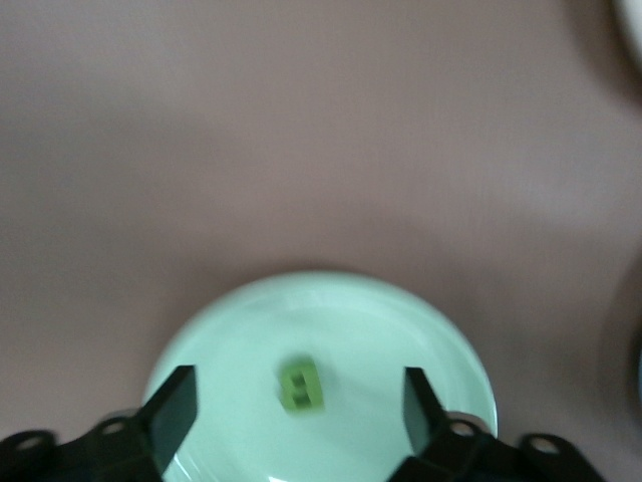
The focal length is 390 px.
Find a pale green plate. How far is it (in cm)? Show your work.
Location: (362, 328)
Edges: (151, 377), (487, 377)
Size in the image = 487 − 151 = 336 px
Real size ≈ 18.1 cm
Depth = focal length × real size / size in the image = 390 × 18.1 / 336 = 21.0 cm
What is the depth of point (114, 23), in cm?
19.9
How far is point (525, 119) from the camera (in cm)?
21.0
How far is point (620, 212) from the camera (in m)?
0.221
